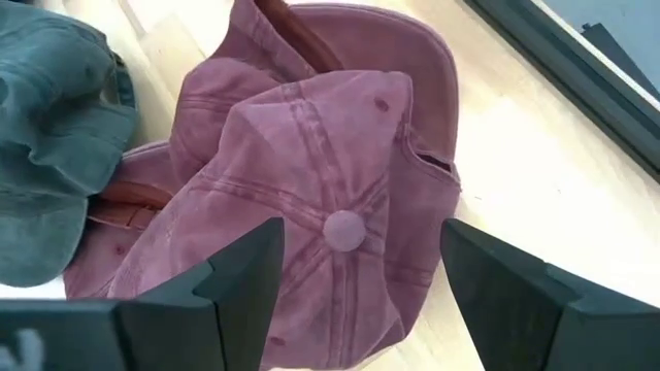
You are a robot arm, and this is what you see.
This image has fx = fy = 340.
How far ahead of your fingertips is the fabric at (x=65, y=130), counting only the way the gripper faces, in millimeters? Looks like 136 millimeters.
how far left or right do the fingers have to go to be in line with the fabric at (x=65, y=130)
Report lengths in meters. Estimate: 0.195 meters left.
